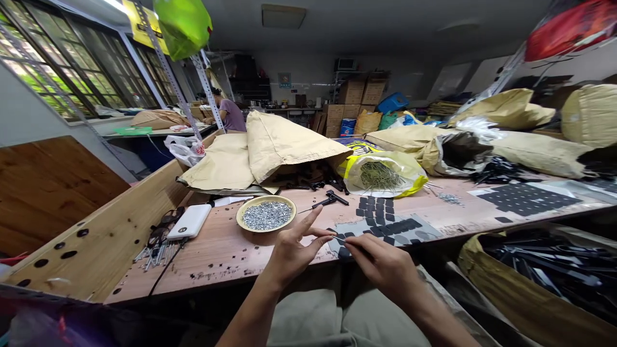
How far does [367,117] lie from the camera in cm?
244.2

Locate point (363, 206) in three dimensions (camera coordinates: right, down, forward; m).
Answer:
(0.225, 0.168, 0.549)

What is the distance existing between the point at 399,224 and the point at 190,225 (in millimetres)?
624

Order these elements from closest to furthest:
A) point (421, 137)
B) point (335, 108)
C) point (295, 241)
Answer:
point (295, 241) → point (421, 137) → point (335, 108)

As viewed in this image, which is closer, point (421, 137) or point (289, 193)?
point (289, 193)

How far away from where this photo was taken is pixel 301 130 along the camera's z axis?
2.856 feet

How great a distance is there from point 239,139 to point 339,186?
0.661 meters

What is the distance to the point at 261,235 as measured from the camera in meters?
0.444

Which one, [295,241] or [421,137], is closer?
[295,241]

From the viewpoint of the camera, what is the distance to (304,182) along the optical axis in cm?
68.8

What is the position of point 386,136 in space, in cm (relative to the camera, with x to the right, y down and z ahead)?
(51.3, -28.5, 90.7)

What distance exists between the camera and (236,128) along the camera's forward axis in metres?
1.938

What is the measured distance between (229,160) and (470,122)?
4.756ft

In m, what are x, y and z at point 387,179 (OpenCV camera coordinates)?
(0.404, 0.049, 0.711)

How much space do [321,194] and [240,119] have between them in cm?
186.2

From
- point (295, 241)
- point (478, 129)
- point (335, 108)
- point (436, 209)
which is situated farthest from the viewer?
point (335, 108)

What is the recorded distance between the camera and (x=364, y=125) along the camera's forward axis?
8.136 feet

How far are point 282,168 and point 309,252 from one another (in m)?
0.581

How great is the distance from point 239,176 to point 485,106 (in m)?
1.798

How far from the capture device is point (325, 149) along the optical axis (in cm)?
64.9

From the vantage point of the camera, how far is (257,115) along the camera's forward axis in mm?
906

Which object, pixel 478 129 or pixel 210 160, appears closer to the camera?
pixel 210 160

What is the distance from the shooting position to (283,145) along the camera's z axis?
0.824 meters
